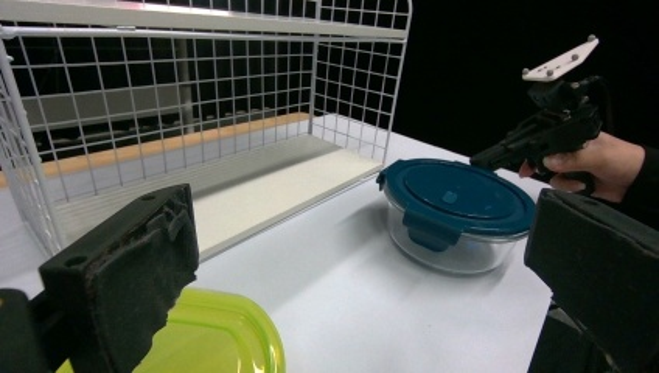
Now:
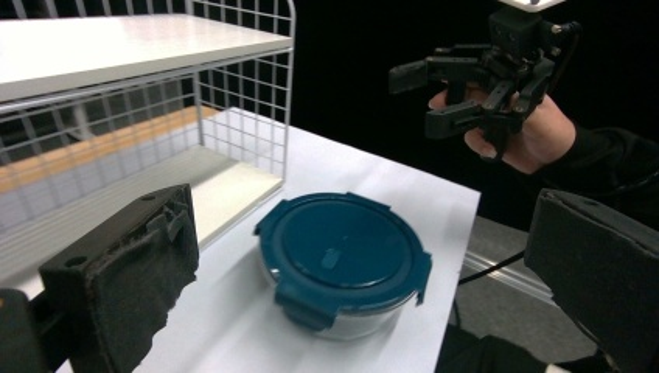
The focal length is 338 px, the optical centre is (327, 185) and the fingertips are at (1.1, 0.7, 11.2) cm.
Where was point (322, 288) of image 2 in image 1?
[445, 214]
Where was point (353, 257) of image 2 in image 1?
[470, 199]
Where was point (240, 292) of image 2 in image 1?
[358, 233]
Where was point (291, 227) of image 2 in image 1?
[412, 175]
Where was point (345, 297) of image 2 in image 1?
[468, 221]
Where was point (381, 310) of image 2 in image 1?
[502, 237]
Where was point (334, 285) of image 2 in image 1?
[457, 213]
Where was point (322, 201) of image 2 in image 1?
[435, 164]
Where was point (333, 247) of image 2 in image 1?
[451, 191]
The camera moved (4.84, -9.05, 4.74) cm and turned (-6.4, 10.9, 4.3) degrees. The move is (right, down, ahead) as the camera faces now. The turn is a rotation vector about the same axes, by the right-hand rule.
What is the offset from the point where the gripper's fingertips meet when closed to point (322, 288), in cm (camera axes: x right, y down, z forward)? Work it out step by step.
Same point in image 1: (445, 214)
Lens distortion: small
Without the rotation = (445, 214) rotated by (6.4, -10.9, -4.3) degrees = (377, 169)
Shift in y = 169 - 288 = -119 px
Pixels from centre = 169 - 185 = -16 px
Depth = (focal length * move down - pixels from centre * move ahead) / shift = (338 * (-9.05) - (-16) * 4.74) / (-119) = (-3058.9 - (-75.84)) / (-119) = -2983.06 / (-119) = 25.1 cm
Right of the camera = (x - centre x) * depth / focal length = (322 - 327) * 25.1 / 338 = -0.4 cm
Down from the camera = (y - centre y) * depth / focal length = (288 - 185) * 25.1 / 338 = 7.6 cm
Offset = (right, down, depth) - fingertips = (-0.4, 7.6, 25.1) - (1.1, 0.7, 11.2) = (-1.5, 6.9, 13.9) cm
If I closed now, would that point be between the fingertips? no
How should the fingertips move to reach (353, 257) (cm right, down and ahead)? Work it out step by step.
Same point in image 1: (470, 199)
Lens distortion: small
Without the rotation = (470, 199) rotated by (6.4, -10.9, -4.3) degrees = (399, 154)
Shift in y = 154 - 257 = -103 px
Pixels from centre = 154 - 185 = -31 px
Depth = (focal length * move down - pixels from centre * move ahead) / shift = (338 * (-9.05) - (-31) * 4.74) / (-103) = (-3058.9 - (-146.94)) / (-103) = -2911.96 / (-103) = 28.3 cm
Right of the camera = (x - centre x) * depth / focal length = (353 - 327) * 28.3 / 338 = 2.2 cm
Down from the camera = (y - centre y) * depth / focal length = (257 - 185) * 28.3 / 338 = 6.0 cm
Offset = (right, down, depth) - fingertips = (2.2, 6.0, 28.3) - (1.1, 0.7, 11.2) = (1.1, 5.3, 17.1) cm
If I closed now, would that point be between the fingertips? no
